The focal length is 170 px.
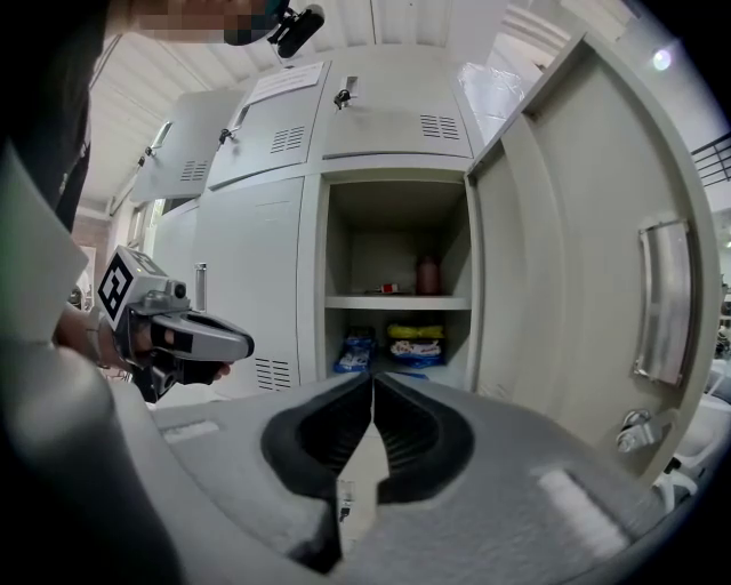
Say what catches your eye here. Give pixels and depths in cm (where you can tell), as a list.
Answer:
- brown jar (428, 275): 56.4 cm
- yellow packet (417, 333): 51.1 cm
- blue packet (356, 353): 48.7 cm
- shelf (396, 303): 29.6 cm
- metal handle (661, 301)

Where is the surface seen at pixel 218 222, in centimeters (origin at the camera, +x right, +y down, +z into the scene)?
(-29.6, -13.3, 26.6)

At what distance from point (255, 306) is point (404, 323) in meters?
0.512

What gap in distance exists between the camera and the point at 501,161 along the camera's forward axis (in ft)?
0.498

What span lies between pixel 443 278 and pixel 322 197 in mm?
435

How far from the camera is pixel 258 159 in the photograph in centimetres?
26.2

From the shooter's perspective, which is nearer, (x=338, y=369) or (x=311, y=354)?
(x=311, y=354)

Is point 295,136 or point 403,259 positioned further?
point 403,259

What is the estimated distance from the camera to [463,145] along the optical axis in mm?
225

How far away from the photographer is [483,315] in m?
0.230

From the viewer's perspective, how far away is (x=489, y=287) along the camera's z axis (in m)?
0.218

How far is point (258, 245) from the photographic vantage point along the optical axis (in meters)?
0.260

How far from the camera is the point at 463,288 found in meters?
0.379

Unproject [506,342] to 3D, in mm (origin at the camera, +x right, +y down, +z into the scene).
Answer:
(171, 65, 175)

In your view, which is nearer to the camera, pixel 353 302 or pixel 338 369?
pixel 353 302

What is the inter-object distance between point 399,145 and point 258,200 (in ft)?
0.857

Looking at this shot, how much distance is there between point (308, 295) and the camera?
256mm

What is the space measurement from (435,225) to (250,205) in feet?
1.738
